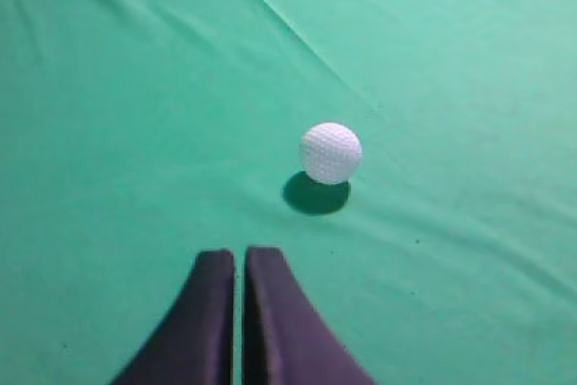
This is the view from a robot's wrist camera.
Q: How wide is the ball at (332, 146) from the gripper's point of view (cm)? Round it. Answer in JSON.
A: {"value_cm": 4}
